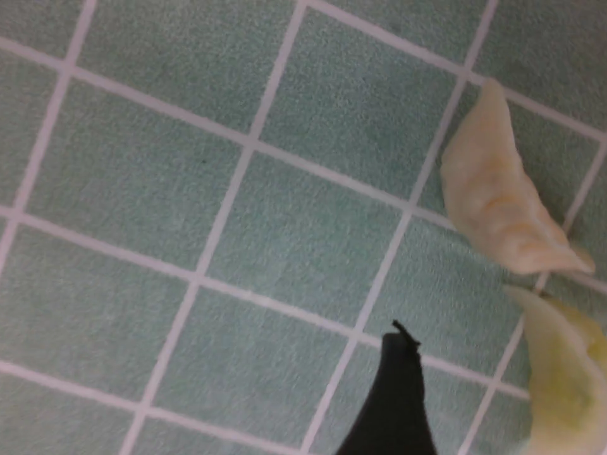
The surface at (x=85, y=159) appears at a camera distance of 15.4 centimeters.
From the look of it, the surface at (x=272, y=136) is 15.7 centimeters from the camera.
From the lens, the surface at (x=261, y=332) is about 16.7 centimeters away.
The camera's distance to the surface at (x=462, y=385) comes out to 17.8 centimeters.
Looking through the camera, the surface at (x=17, y=430) is about 16.4 centimeters away.
